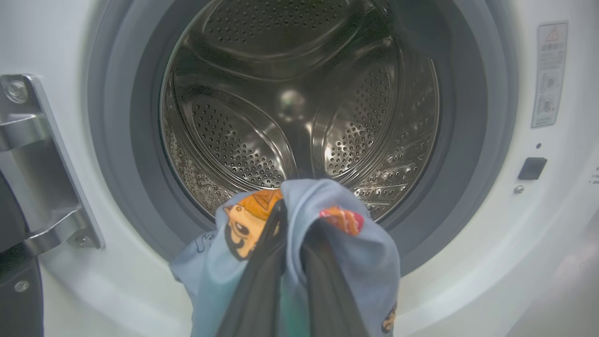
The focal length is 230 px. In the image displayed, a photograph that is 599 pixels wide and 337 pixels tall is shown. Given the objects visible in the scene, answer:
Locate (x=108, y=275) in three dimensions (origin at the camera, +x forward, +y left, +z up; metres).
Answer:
(0.216, 0.178, -0.091)

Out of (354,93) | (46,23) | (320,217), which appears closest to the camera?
(320,217)

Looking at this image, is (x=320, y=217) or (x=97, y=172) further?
(x=97, y=172)

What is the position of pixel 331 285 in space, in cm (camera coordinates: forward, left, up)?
(6.4, -1.0, -2.9)

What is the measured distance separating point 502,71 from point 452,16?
0.188 feet

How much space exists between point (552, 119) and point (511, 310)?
9.78 inches

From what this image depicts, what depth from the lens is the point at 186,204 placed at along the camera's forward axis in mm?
265

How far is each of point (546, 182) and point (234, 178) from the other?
538 mm

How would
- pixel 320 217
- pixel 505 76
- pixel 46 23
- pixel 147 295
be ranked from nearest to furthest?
pixel 320 217, pixel 46 23, pixel 505 76, pixel 147 295

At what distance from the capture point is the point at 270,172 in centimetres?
57.7

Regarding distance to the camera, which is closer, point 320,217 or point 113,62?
point 320,217

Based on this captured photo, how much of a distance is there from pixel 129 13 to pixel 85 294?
238 millimetres

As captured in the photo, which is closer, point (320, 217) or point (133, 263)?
point (320, 217)

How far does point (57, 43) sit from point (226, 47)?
354 mm

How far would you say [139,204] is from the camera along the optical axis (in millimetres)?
185

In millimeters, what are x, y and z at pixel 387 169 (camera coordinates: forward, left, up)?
(524, -208, 24)

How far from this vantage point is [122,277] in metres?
0.22

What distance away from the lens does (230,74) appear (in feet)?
1.52

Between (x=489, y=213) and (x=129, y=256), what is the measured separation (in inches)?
13.90

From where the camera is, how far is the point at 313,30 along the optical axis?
17.27 inches

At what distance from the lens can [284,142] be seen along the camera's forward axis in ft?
1.75

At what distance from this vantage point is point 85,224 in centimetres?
18.7

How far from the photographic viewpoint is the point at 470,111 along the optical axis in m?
0.20
